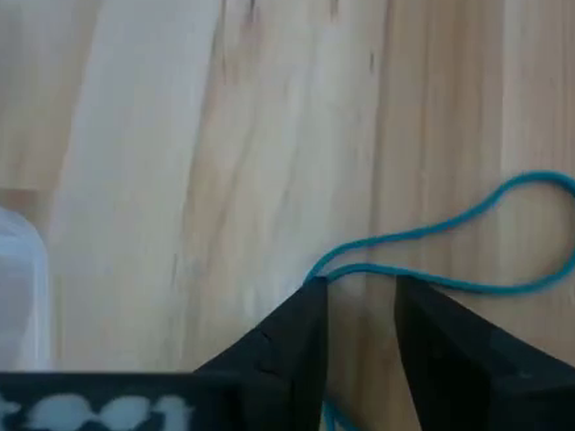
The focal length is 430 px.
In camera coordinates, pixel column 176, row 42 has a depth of 134 millimeters.
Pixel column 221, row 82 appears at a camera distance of 127 millimeters.
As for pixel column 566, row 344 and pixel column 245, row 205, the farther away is pixel column 245, row 205.
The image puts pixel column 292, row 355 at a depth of 65 millimeters.
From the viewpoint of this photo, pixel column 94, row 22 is 144 millimeters away.
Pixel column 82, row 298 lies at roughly 124 millimeters from the camera.
